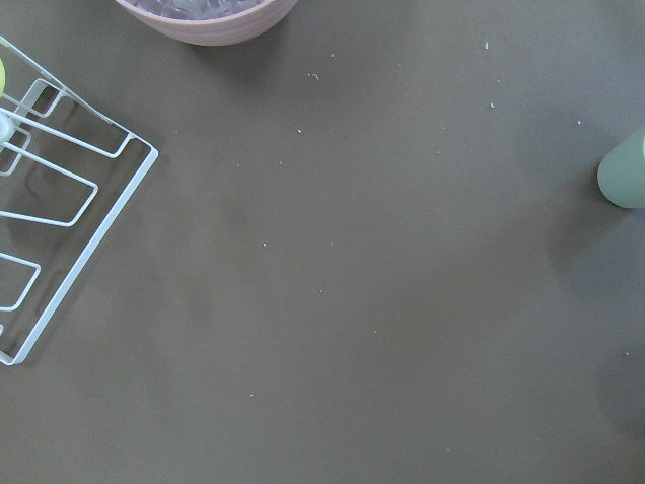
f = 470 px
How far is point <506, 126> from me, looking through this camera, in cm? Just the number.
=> 43.6
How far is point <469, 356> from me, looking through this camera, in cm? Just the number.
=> 41.3
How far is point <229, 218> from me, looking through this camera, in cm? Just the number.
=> 42.8
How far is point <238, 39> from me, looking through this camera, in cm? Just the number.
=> 39.3
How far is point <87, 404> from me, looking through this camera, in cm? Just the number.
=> 41.1
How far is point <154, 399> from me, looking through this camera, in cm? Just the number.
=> 41.1
